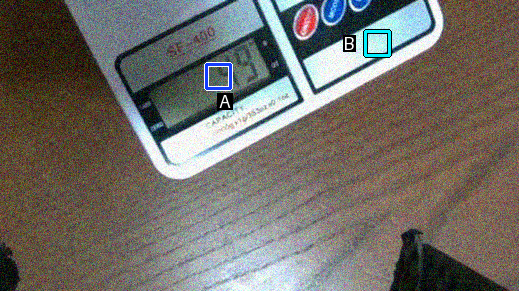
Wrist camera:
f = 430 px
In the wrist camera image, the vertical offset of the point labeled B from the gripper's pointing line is 1.5 centimetres up.
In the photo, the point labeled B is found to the right of the gripper.
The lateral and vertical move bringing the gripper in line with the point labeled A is 0.6 centimetres to the right and 0.5 centimetres up.
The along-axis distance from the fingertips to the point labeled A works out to 10.6 centimetres.
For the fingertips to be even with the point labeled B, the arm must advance 12.0 centimetres.
